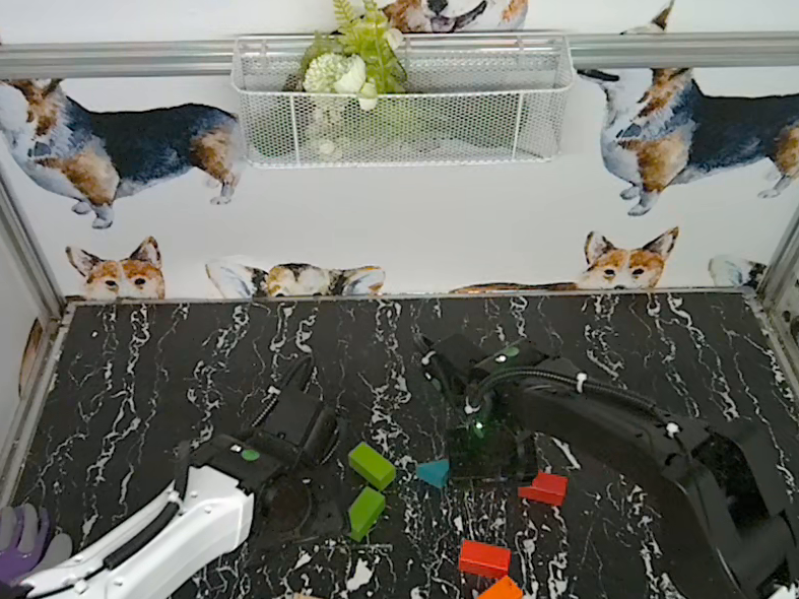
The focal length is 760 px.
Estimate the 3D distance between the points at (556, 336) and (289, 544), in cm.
60.6
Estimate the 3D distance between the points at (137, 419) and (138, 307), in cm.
23.2
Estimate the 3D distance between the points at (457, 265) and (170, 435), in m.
0.532
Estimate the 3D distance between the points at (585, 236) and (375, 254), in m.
0.337
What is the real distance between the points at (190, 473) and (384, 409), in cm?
52.0
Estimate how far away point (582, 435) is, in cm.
63.9
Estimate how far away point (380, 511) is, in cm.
99.0
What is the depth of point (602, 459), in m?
0.628
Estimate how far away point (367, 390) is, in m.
1.126
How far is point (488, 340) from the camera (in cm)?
119.1
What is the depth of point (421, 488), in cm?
101.7
